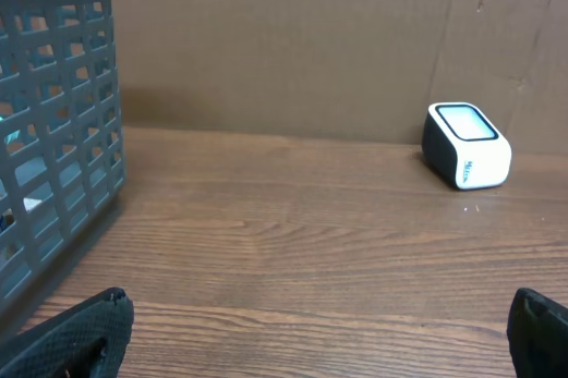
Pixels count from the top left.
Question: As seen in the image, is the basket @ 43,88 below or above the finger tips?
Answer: above

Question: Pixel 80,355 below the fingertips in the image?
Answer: yes

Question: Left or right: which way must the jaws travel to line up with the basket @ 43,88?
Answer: left

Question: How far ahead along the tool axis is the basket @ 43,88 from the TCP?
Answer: about 0.18m

